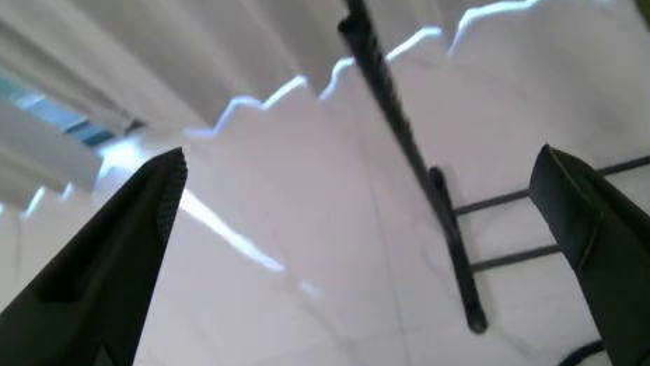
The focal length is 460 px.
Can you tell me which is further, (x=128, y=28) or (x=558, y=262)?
(x=128, y=28)

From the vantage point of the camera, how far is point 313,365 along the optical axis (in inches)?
42.19

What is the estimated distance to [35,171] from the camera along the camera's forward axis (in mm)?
1542

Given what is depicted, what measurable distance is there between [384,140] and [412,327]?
501mm

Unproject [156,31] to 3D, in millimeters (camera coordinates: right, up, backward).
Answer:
(-453, 407, -1208)

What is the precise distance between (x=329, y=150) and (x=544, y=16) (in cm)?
69.9

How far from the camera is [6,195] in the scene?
1.616 meters

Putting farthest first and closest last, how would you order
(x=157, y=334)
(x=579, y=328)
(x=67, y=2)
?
(x=157, y=334)
(x=67, y=2)
(x=579, y=328)

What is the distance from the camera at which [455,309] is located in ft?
3.321

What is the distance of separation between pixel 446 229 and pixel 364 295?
0.273 m

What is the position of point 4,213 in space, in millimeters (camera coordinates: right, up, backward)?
(-1213, -117, -1704)

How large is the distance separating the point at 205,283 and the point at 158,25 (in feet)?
2.344

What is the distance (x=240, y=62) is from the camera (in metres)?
1.353

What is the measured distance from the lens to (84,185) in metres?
1.583

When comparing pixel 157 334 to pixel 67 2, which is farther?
pixel 157 334

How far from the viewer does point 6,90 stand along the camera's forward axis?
1.376 m

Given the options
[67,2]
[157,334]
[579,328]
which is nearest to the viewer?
[579,328]

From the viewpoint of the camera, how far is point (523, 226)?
1032 millimetres

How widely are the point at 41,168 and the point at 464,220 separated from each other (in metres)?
1.325

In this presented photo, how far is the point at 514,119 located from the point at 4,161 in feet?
5.169

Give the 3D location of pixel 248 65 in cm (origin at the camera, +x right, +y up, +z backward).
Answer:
(-23.0, 35.5, -136.4)

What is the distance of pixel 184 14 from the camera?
46.23 inches
